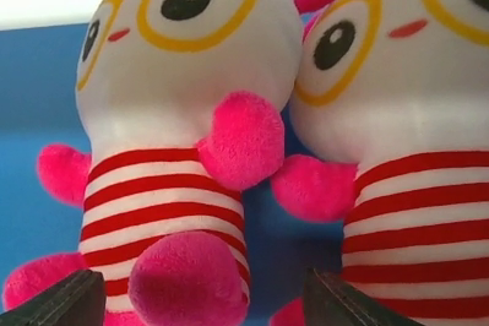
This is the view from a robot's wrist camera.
Is the horizontal gap from the twin near <439, 80> to the right edge bigger than half the image width?
No
Shifting my gaze from the toy near <190, 55> to the twin near <439, 80> in this shot, do my eyes move right or left?
Right
